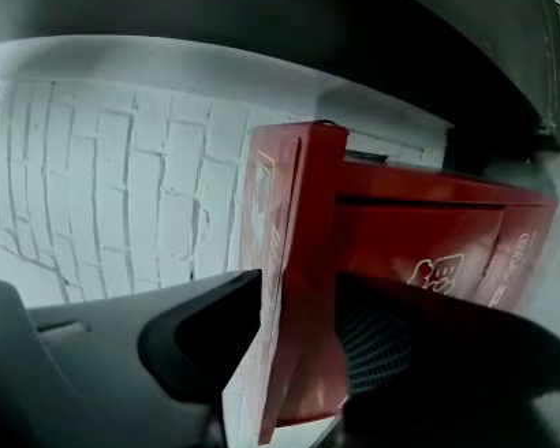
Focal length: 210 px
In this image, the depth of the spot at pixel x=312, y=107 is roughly 300 mm.
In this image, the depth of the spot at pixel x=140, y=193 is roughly 320 mm.
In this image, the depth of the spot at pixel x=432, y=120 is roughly 338 mm.
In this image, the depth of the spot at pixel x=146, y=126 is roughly 278 mm.
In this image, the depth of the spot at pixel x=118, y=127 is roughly 270 mm.
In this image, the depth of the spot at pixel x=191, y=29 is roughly 177 mm.
